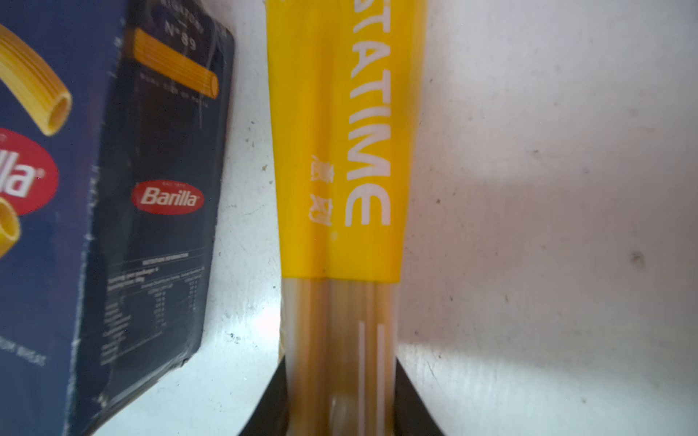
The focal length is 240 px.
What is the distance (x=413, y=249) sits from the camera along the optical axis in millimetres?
134

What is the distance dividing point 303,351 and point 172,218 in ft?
0.328

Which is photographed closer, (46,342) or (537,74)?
(46,342)

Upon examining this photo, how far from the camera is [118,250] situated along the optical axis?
10.1 centimetres

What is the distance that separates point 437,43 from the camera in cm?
13.0

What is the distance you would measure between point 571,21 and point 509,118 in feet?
0.162

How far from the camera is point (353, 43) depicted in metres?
0.091

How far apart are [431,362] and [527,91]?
141 millimetres

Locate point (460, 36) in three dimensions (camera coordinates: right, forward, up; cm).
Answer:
(6.6, 12.8, 8.9)

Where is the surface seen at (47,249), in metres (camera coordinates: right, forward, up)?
(-0.114, 0.097, -0.012)

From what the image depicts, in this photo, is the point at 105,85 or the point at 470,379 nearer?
the point at 105,85

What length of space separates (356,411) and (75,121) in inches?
5.47

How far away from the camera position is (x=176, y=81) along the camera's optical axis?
0.389 feet

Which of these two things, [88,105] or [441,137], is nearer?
[88,105]

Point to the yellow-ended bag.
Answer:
(340, 151)

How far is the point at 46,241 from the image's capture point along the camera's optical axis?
0.317ft

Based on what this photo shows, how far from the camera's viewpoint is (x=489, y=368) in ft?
0.419

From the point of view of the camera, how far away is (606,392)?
11.7 cm
